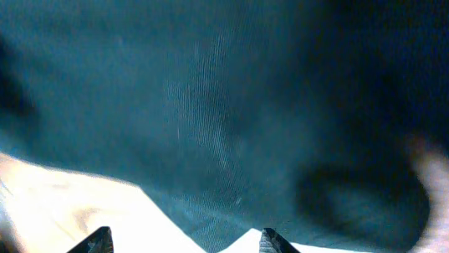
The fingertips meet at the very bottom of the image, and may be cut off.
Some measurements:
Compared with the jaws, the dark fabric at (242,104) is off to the right.
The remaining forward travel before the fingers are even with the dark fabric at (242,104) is 4.7 cm.
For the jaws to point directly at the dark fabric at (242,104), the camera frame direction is up.
